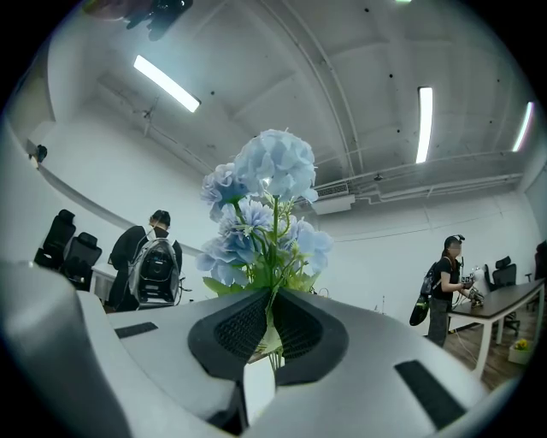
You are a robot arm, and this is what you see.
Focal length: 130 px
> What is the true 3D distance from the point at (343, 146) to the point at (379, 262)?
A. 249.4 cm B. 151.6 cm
A
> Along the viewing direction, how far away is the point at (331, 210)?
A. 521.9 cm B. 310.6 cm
B
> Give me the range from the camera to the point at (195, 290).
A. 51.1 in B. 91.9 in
B
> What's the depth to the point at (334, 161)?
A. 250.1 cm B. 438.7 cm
A
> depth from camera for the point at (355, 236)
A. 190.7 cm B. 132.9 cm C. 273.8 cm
C
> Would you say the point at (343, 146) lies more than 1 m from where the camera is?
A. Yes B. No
A
